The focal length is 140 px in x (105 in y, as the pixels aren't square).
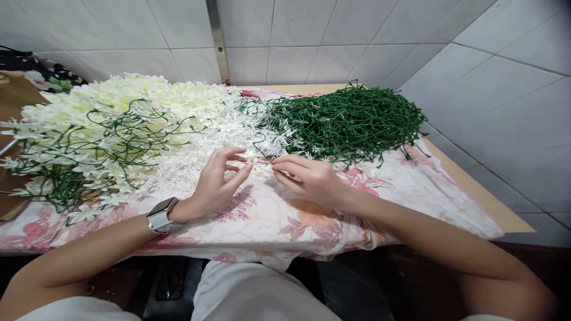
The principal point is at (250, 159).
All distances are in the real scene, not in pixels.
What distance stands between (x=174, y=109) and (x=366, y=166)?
439 millimetres

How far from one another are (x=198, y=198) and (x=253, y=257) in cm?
34.4

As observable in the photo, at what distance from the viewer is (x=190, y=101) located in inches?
13.20

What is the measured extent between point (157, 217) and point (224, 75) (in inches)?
24.55

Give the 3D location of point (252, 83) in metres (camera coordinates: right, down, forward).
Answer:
(0.009, -0.375, 0.518)

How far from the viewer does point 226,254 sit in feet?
1.243

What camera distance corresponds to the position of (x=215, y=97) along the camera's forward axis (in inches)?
13.94

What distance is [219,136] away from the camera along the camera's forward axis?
27.7cm

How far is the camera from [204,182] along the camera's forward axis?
0.189 m

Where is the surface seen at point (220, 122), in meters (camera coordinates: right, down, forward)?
(-0.066, -0.116, 0.321)

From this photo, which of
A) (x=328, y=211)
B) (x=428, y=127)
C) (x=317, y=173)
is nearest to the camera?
(x=317, y=173)

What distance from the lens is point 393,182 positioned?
0.871 ft

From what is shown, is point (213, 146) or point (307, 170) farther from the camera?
point (213, 146)

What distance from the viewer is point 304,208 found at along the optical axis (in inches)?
9.33

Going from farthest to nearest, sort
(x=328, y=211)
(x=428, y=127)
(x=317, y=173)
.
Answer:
(x=428, y=127), (x=328, y=211), (x=317, y=173)

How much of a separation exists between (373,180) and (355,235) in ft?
0.443

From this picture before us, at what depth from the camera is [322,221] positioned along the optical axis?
0.222m

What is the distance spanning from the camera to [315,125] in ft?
0.963

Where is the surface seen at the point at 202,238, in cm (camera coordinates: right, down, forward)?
(-7.1, 15.7, 21.3)

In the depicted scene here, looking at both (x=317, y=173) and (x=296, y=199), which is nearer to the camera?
(x=317, y=173)

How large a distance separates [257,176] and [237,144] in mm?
98

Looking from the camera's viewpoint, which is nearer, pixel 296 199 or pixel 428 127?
pixel 296 199

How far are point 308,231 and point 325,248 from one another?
0.055 meters
